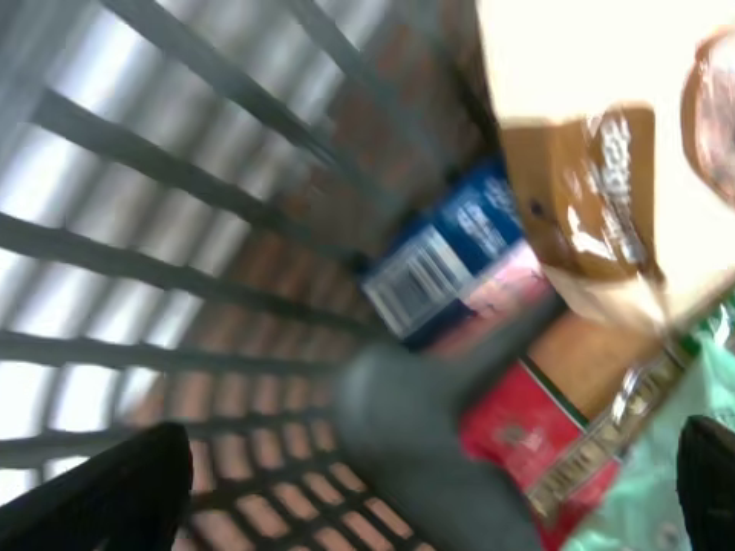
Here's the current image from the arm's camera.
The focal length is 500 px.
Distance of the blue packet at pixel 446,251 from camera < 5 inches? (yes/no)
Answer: no
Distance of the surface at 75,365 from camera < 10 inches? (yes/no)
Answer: yes
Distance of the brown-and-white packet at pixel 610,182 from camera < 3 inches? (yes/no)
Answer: no
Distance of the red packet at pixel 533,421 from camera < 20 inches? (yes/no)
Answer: yes
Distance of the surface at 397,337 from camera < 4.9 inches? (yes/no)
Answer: no
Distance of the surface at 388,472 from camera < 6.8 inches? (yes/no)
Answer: no
